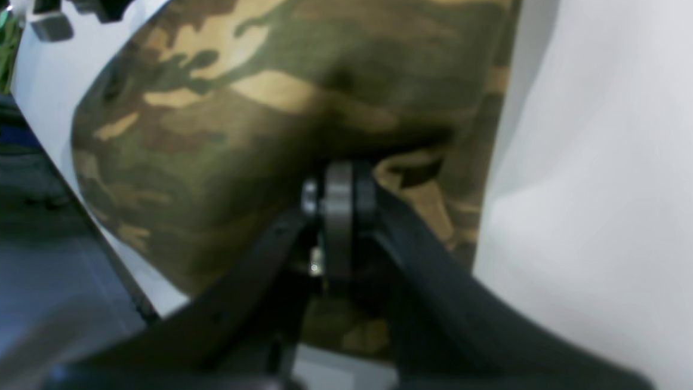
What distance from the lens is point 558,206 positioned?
0.101m

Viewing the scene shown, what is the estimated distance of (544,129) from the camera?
0.105m

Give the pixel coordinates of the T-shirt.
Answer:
(250, 94)

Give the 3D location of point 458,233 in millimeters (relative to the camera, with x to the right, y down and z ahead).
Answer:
(40, 14, 115)

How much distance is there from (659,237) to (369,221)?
7.9 cm

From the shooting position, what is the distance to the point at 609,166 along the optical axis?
9.6cm

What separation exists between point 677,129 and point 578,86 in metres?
0.028

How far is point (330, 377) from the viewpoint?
0.464 feet

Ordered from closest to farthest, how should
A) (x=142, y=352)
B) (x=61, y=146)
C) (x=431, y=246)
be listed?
(x=142, y=352)
(x=431, y=246)
(x=61, y=146)

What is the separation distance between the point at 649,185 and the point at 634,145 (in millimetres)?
12

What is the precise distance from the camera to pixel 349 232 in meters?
0.089

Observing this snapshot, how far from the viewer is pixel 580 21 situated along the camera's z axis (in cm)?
10.2

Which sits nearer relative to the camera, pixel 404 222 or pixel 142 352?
pixel 142 352

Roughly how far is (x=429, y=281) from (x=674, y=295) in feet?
0.245

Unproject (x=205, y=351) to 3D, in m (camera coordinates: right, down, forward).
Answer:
(-0.022, 0.024, 0.050)

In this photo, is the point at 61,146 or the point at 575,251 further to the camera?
the point at 61,146

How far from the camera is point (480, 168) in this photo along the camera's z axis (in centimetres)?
11.4

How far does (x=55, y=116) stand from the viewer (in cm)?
37.6
